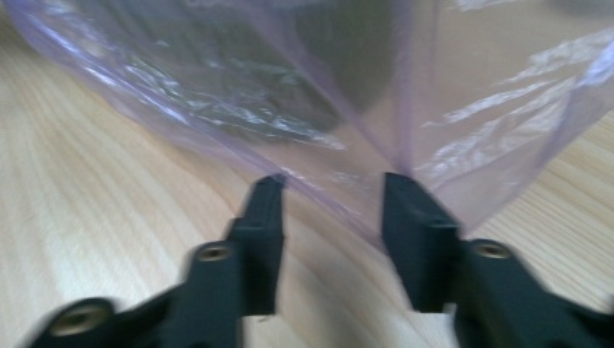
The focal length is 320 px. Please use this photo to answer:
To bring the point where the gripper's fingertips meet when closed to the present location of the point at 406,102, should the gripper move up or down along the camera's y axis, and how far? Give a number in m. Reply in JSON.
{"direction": "up", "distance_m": 0.045}

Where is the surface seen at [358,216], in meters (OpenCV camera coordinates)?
(0.019, 0.016, 0.117)

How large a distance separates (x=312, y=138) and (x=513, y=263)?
0.350 feet

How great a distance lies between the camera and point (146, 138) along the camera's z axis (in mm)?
166

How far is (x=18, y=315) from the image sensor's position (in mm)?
115

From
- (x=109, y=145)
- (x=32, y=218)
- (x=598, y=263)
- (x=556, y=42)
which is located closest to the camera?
(x=598, y=263)

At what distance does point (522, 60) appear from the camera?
0.190 meters

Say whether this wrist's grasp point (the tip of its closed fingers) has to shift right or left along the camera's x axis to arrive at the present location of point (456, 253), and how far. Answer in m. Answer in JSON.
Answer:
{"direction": "right", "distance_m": 0.025}

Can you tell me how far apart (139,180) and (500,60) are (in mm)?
214

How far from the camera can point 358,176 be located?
0.134 m

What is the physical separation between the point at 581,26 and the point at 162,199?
0.282 m

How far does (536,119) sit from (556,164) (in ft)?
0.094

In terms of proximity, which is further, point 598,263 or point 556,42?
point 556,42

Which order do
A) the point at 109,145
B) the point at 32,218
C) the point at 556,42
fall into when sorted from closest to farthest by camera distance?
the point at 32,218
the point at 109,145
the point at 556,42

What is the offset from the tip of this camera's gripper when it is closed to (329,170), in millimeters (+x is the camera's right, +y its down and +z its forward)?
(1, -8, 26)

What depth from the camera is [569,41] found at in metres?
0.201

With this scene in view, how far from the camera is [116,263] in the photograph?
0.411 feet

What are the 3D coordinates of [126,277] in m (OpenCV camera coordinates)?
(-0.070, 0.040, 0.122)

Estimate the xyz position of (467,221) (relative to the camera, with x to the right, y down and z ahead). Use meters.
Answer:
(0.057, 0.017, 0.112)

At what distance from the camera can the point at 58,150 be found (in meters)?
0.163

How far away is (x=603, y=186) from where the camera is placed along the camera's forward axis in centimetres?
13.7

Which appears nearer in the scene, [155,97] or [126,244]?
[126,244]

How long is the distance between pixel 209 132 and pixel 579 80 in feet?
0.682

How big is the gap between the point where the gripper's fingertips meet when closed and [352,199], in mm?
15

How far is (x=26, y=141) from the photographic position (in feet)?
0.550

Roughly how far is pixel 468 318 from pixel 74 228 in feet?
0.498

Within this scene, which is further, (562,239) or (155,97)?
(155,97)
